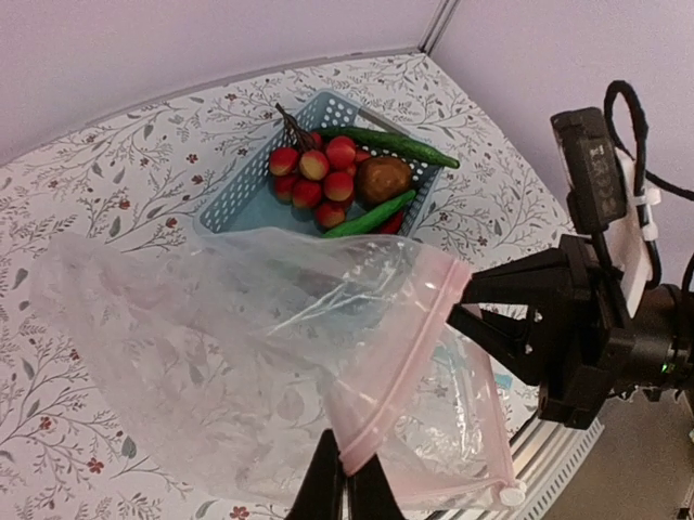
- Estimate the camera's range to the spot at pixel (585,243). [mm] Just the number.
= 185
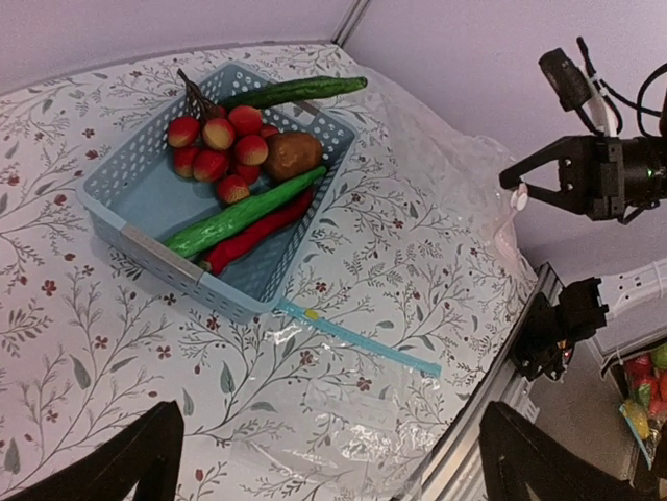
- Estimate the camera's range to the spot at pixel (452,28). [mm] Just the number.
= 626
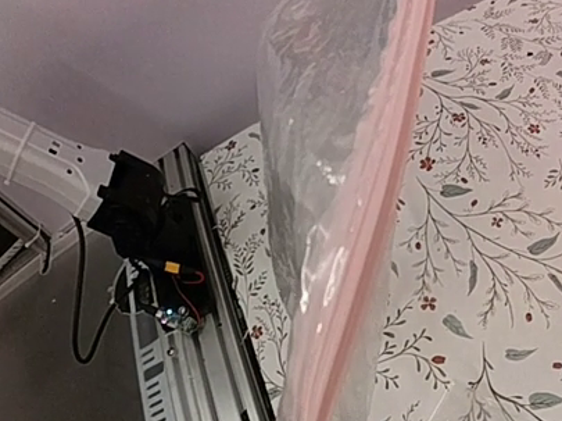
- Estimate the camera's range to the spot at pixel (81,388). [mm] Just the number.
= 520
